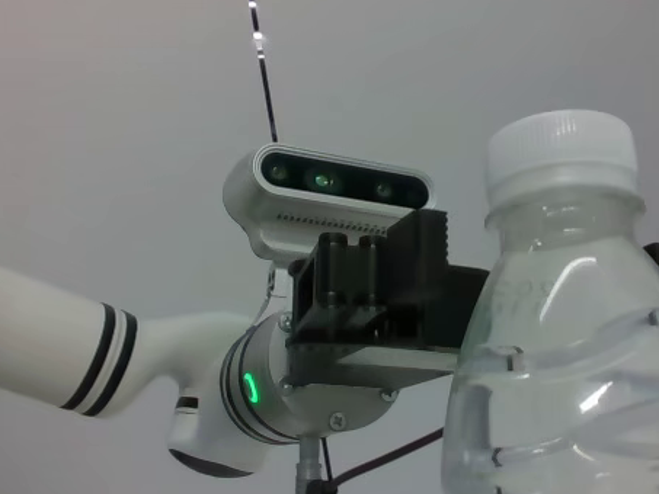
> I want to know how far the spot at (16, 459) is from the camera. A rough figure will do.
Approximately 29 inches.
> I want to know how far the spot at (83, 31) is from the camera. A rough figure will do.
Approximately 29 inches.
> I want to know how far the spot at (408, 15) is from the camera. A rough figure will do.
Approximately 30 inches.
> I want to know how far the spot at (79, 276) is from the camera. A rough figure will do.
Approximately 29 inches.
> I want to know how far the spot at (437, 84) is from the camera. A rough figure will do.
Approximately 30 inches.
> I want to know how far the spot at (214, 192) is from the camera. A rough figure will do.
Approximately 30 inches.
